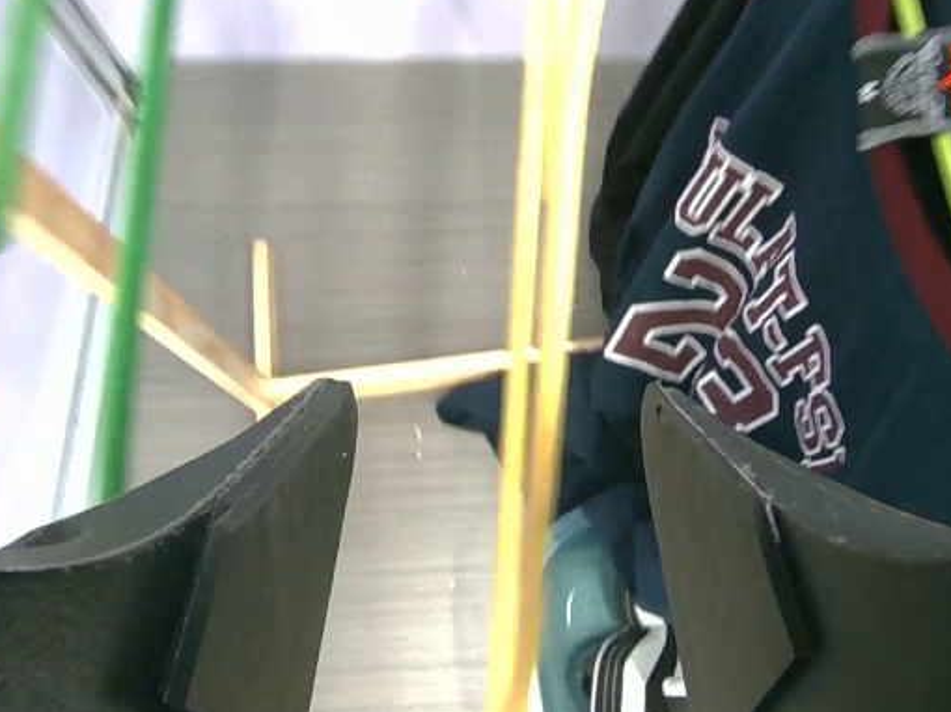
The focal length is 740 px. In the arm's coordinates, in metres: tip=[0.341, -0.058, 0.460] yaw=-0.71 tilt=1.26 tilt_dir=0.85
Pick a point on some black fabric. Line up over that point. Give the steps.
Black fabric: pixel (713, 6)
Spot straight below the gripper: (482, 547)
Error right in the image ≈ 0.138 m
Error up in the image ≈ 0.306 m
Image right, in the arm's axes = (cos(yaw), sin(yaw)) = (cos(-0.71), sin(-0.71)) = (0.758, -0.652)
Image up, in the arm's axes = (-sin(yaw), cos(yaw)) = (0.652, 0.758)
Move = error right × image right + error up × image up = 0.138 × (0.758, -0.652) + 0.306 × (0.652, 0.758) = (0.304, 0.142) m
Goal = tip + move = (0.341, -0.058) + (0.304, 0.142) = (0.645, 0.084) m
Distance to move = √(0.304² + 0.142²) = 0.336 m
Lined up already (within 0.02 m)? 0.336 ≥ 0.02, so no
